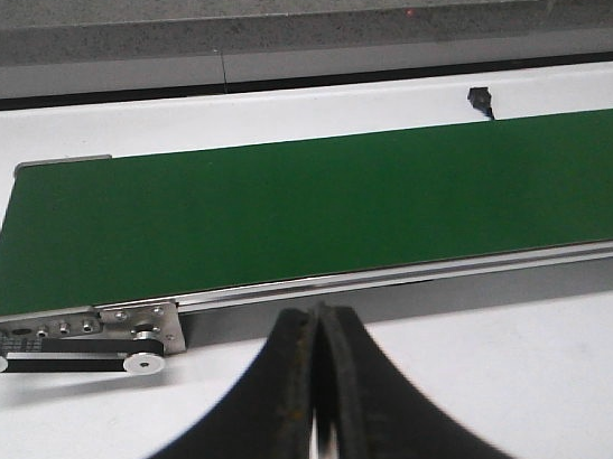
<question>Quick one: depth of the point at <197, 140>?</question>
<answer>approx. 23.2 inches</answer>
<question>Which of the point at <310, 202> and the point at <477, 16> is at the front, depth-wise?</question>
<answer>the point at <310, 202></answer>
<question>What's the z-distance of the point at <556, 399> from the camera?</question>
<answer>approx. 15.6 inches</answer>
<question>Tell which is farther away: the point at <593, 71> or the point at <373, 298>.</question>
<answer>the point at <593, 71></answer>
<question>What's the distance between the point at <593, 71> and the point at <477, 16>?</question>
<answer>approx. 7.2 inches</answer>
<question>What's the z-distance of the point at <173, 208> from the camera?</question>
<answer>approx. 16.9 inches</answer>
